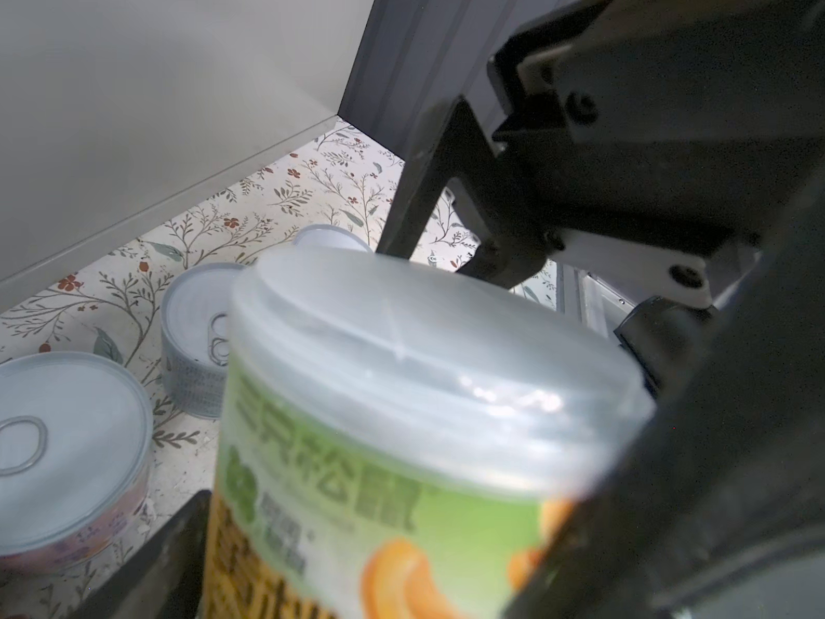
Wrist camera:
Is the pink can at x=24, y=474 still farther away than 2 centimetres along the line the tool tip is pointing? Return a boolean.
True
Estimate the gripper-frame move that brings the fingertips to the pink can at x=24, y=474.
The gripper should go 5.0 inches left, 1.0 inches down and 1.3 inches forward.
